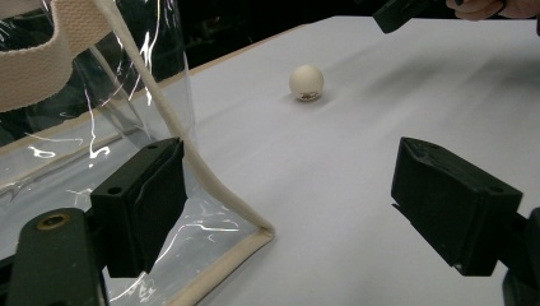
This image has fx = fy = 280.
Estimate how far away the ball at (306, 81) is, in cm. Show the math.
Physical size ≈ 3.8 cm
Edge pixels: (306, 65), (306, 100)
Size in the image = 100 - 65 = 35 px
Distance = focal length · physical size / size in the image = 280 · 3.8 / 35 = 30.4 cm
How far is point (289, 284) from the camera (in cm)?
15.7
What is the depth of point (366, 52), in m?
0.44
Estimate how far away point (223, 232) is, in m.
0.19
